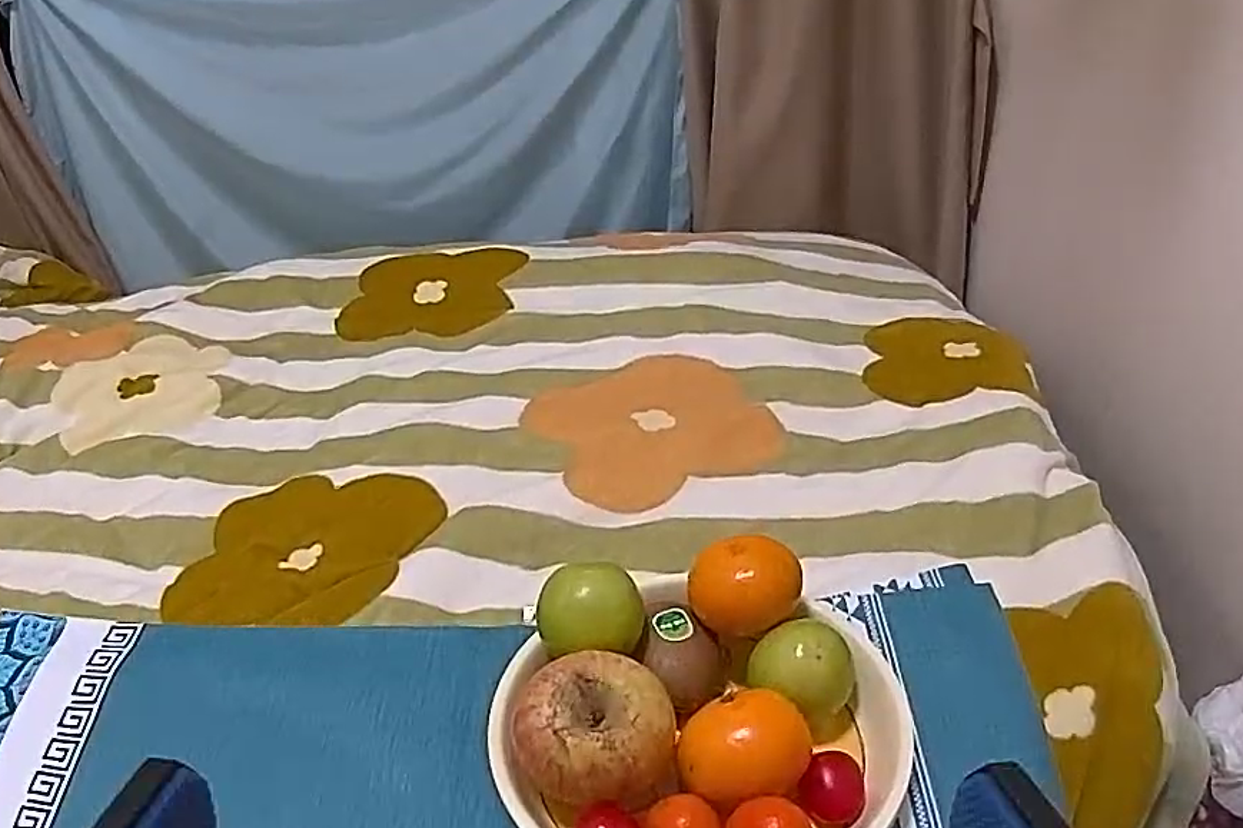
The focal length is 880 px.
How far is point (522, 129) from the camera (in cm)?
152.1
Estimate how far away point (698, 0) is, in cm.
127.4
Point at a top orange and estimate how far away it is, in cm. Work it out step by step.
Position in the image: (744, 584)
Opposite edges: (695, 614), (793, 555)
Span in the image = sqrt((793 - 695)**2 + (614 - 555)**2) = 114 px
Physical span ~ 5.7 cm
Distance = focal length * physical span / span in the image = 880 * 5.7 / 114 = 44.0 cm
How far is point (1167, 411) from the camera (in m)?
0.900
